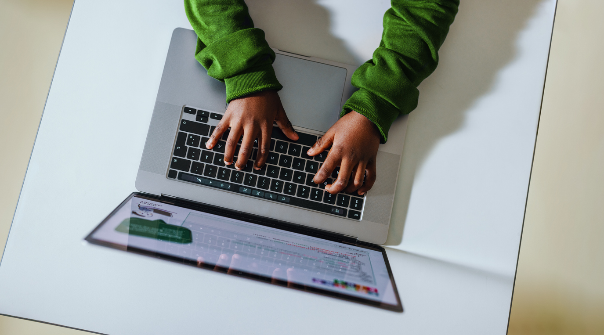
### distance from camera to the silver laptop near (286, 157)?
(A) 21 inches (B) 14 inches
A

### How far is the silver laptop near (286, 157) away from the laptop keyboard near (264, 180)?
(A) 2 inches (B) 3 inches
A

### 50 inches: is the laptop near (257, 199) farther than that from the camera?
(A) No (B) Yes
A

